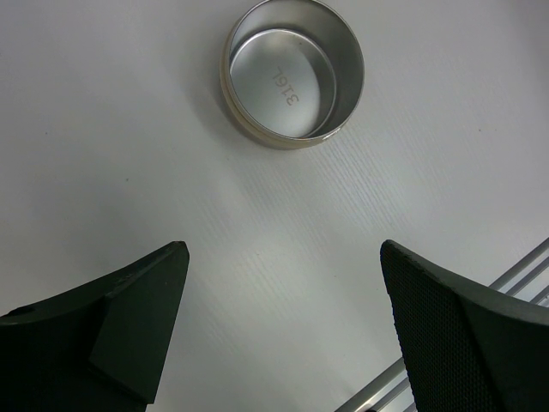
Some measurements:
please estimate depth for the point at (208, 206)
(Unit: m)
About 0.296 m
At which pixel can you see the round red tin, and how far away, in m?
This photo doesn't show any round red tin.
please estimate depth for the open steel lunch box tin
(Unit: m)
About 0.302 m
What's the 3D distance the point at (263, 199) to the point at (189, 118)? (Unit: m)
About 0.096 m
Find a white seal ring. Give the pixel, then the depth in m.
I can't answer that: there isn't a white seal ring in the photo.
